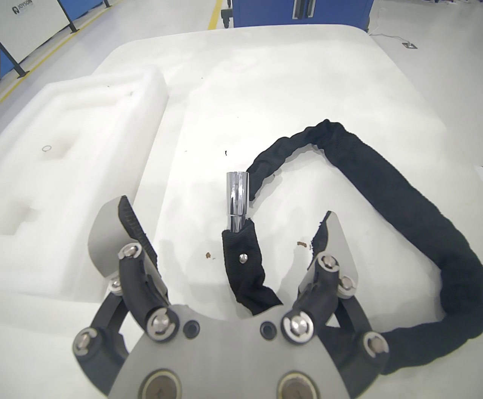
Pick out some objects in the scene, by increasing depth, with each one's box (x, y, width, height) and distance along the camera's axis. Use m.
- white foam tray: [0, 67, 168, 234], 0.202 m
- blue metal cabinet: [232, 0, 141, 29], 0.726 m

